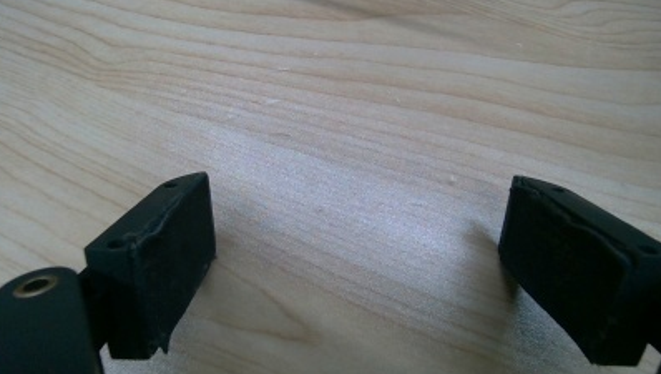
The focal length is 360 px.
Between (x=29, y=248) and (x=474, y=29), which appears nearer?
(x=29, y=248)

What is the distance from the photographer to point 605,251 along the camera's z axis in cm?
6.1

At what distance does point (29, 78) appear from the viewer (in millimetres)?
126

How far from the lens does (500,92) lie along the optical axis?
127 millimetres

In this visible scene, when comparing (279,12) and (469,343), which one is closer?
(469,343)

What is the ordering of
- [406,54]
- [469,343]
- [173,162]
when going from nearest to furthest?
[469,343] < [173,162] < [406,54]

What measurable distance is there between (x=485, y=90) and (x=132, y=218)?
117 millimetres

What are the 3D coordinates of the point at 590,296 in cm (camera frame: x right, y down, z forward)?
(4.6, 1.9, 6.4)

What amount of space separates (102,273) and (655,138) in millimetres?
160

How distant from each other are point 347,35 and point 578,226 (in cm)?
10.5

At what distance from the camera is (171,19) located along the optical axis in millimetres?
141

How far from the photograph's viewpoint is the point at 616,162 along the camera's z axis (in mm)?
115

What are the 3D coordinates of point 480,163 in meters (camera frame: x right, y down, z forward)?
(0.047, -0.007, 0.114)

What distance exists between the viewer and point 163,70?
0.423 feet

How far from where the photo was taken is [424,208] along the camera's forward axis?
0.350 feet

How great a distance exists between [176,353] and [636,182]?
141mm

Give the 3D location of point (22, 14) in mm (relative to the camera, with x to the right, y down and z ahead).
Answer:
(-124, -69, 141)

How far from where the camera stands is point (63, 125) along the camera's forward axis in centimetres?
11.7

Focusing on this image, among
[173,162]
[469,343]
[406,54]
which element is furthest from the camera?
[406,54]

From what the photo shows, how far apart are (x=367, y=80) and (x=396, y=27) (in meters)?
0.030

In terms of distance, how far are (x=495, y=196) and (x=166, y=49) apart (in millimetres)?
127

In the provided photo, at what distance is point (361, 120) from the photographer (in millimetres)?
120

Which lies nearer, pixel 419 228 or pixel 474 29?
pixel 419 228
